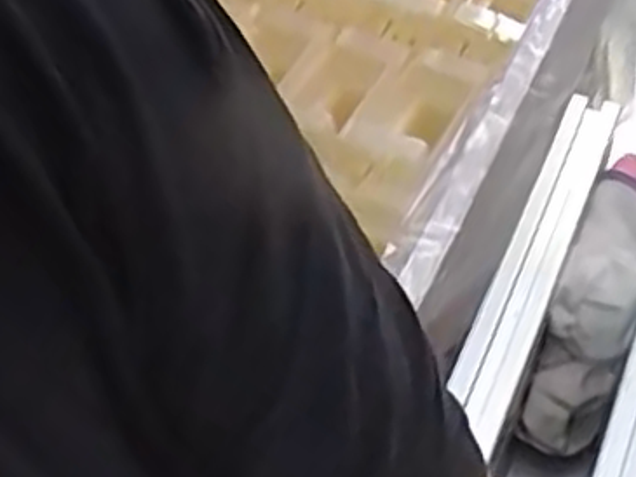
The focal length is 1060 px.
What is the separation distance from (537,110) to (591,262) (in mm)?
160

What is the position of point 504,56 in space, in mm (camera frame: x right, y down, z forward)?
(116, -113, 662)

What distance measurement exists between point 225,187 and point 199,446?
69 millimetres

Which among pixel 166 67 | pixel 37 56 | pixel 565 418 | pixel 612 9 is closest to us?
pixel 37 56

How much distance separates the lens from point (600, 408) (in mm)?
561

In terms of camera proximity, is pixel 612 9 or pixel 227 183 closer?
pixel 227 183

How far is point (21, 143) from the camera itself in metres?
0.206

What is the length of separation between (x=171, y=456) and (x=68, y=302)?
6.1cm

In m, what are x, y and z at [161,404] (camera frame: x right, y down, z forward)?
(-0.038, 0.040, 0.252)

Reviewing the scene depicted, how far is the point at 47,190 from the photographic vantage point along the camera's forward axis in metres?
0.211

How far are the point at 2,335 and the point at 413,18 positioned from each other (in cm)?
51.6

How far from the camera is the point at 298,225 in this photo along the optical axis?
27.0 cm

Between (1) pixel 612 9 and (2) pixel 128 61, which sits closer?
(2) pixel 128 61

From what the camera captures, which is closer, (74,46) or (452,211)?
(74,46)

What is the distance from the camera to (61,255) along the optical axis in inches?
8.47

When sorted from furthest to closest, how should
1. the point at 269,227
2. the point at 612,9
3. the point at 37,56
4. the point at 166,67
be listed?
the point at 612,9 → the point at 269,227 → the point at 166,67 → the point at 37,56

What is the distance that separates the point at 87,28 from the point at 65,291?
0.054 m

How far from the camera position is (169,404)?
255 millimetres

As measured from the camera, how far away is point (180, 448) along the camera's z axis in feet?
0.864

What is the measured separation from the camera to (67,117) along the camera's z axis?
0.699 feet

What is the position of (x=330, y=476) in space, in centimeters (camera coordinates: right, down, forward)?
(0.3, 6.7, 29.6)

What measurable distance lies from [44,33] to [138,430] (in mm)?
96

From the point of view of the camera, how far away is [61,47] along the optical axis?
8.28 inches
